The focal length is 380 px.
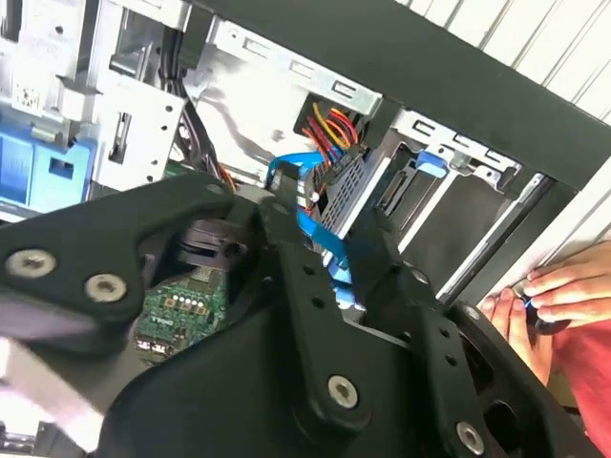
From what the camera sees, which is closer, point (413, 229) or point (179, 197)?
point (179, 197)

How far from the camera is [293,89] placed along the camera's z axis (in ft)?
1.125

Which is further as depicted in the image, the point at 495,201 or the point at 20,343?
the point at 495,201

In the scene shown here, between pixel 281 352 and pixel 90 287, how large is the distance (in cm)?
3.7

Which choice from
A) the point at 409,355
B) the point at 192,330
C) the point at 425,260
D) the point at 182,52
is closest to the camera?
the point at 409,355

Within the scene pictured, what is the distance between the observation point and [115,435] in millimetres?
51

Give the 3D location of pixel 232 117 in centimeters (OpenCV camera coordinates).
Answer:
(-6.7, -10.1, 35.2)

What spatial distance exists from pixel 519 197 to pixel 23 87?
10.54 inches

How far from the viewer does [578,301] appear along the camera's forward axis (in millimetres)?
433

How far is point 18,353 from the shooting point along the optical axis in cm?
6.2

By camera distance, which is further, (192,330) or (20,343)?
(192,330)

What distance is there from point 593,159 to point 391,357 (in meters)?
0.194

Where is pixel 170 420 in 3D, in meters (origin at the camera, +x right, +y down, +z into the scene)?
(-0.020, 0.029, 0.056)

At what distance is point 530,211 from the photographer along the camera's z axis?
0.222m

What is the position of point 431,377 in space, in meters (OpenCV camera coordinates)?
(0.027, 0.032, 0.080)

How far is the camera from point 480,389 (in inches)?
4.15

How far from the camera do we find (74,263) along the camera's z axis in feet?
0.222

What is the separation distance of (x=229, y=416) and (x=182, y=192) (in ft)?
0.206

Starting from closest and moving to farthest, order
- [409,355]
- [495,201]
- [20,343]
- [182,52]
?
[20,343] < [409,355] < [182,52] < [495,201]

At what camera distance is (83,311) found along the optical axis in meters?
0.061

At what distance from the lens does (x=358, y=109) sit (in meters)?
0.186

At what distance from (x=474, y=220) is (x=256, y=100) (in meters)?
0.214

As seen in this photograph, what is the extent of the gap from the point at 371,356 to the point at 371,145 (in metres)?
0.132
